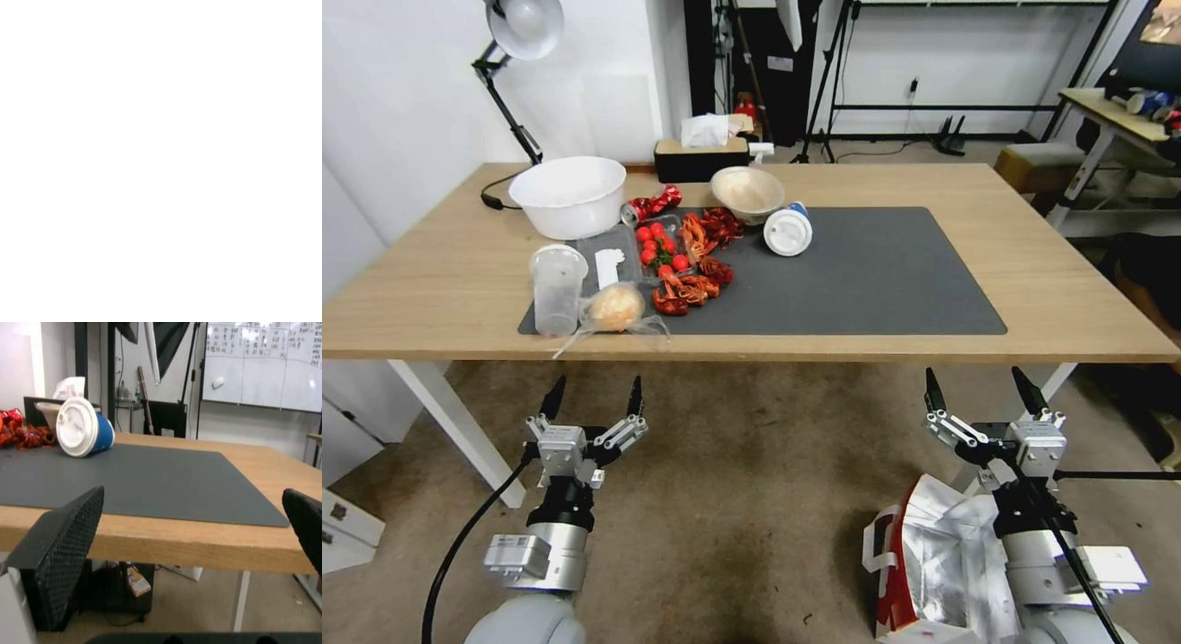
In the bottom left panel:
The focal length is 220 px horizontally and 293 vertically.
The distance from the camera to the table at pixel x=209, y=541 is 0.7 ft.
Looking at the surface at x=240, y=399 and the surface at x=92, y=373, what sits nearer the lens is the surface at x=92, y=373.
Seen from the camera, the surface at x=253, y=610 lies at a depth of 4.0 ft.
